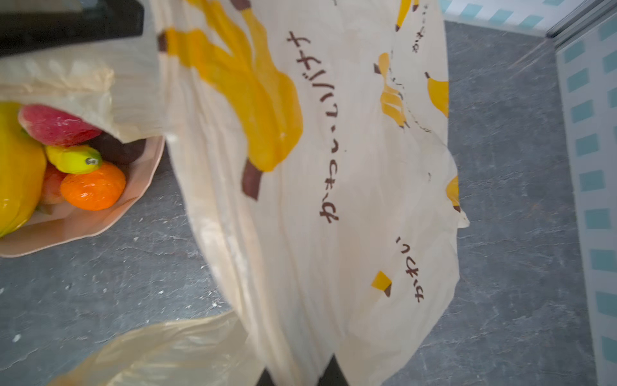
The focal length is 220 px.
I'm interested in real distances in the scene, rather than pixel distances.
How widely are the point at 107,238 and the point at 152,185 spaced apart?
8.6 cm

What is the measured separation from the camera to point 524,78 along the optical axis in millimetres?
381

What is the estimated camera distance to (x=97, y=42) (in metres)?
0.11

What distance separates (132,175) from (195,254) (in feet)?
0.43

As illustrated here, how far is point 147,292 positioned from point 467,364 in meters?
0.43

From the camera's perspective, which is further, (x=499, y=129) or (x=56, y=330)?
(x=499, y=129)

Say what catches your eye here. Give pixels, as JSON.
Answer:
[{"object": "plastic bag", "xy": [333, 200]}]

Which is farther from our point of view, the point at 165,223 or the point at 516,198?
the point at 516,198

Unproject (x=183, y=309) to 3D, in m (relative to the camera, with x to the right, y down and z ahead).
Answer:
(-0.156, 0.152, 0.281)

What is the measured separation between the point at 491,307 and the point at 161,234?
0.47 meters

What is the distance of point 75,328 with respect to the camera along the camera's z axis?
10.64 inches

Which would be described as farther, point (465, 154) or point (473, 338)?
point (465, 154)

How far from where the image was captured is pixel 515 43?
0.40 m

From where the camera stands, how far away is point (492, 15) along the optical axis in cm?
41.7

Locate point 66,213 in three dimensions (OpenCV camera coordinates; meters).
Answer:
(-0.300, 0.035, 0.271)

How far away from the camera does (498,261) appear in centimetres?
31.6

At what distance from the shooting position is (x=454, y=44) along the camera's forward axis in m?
0.39

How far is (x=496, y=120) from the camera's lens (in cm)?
36.2
